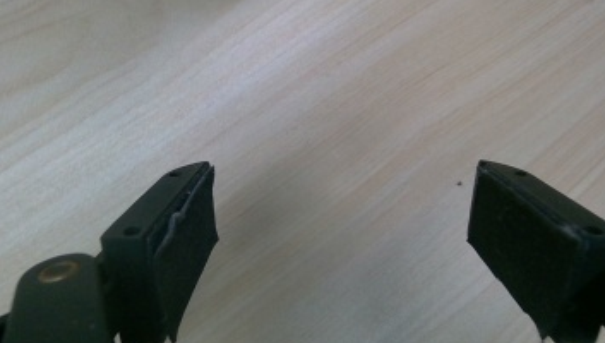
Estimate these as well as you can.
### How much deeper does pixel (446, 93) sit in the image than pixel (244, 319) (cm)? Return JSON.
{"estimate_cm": 2.3}

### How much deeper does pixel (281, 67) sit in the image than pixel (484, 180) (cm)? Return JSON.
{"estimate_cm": 5.3}

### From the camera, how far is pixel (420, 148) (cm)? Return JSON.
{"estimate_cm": 15.3}

